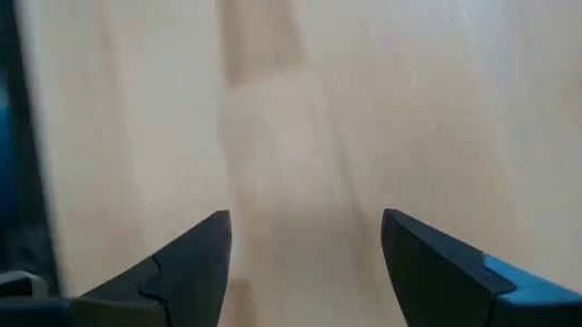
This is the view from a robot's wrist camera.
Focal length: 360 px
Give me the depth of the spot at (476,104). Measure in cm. About 11.4 cm.
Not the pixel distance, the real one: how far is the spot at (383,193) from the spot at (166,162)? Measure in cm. About 9.0 cm.
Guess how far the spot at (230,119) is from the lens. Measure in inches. About 5.6 in.
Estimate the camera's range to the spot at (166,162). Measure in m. About 0.151 m.
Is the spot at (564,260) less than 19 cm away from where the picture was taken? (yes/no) Yes.
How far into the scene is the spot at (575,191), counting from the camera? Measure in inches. About 4.2 in.
